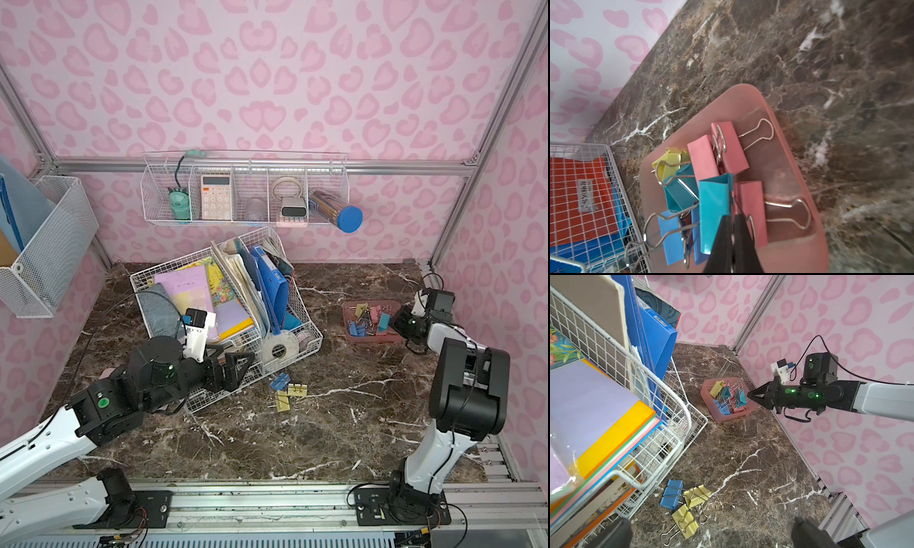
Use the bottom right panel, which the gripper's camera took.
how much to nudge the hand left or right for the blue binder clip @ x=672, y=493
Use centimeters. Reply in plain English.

7.8 centimetres to the left, approximately.

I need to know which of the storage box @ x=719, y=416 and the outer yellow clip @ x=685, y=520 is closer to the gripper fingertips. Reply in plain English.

The outer yellow clip is closer.

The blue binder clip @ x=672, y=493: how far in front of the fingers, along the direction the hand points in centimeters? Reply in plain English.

About 19.2 centimetres, forward only.

